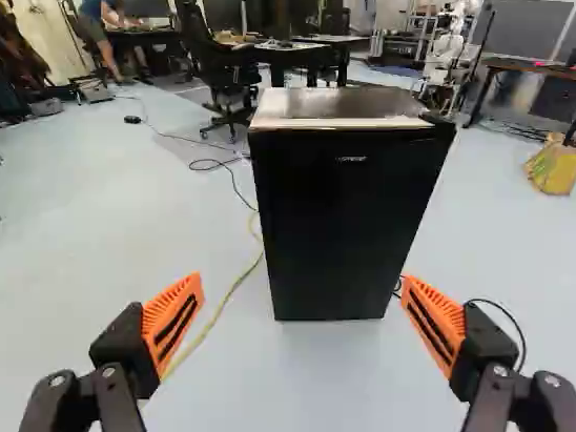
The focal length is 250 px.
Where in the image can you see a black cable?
(523, 343)

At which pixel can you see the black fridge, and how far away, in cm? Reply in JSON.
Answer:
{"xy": [334, 227], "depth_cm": 71.2}

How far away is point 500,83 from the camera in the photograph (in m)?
2.80

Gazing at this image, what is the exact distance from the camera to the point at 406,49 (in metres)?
4.87

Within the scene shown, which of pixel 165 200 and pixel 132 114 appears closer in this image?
pixel 165 200

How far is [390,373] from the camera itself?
847 mm

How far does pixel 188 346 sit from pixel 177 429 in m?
0.27

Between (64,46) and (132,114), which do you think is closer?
(132,114)

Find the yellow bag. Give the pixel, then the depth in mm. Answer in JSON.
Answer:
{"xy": [555, 166], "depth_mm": 1630}

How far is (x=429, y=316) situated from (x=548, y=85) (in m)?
3.69

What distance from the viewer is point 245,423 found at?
76.1cm

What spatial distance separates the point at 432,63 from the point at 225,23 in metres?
2.13

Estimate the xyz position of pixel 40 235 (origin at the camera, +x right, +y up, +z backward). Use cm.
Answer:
(-148.1, -12.2, -155.6)

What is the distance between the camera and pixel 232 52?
195.8 centimetres

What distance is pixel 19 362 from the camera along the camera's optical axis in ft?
3.10

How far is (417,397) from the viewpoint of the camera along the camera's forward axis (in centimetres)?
78.2

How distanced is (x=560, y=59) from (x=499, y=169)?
1.48 metres

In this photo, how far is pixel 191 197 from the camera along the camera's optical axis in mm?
1827

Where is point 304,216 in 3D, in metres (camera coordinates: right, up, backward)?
(0.046, -0.001, -0.691)

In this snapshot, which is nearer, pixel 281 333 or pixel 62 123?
pixel 281 333
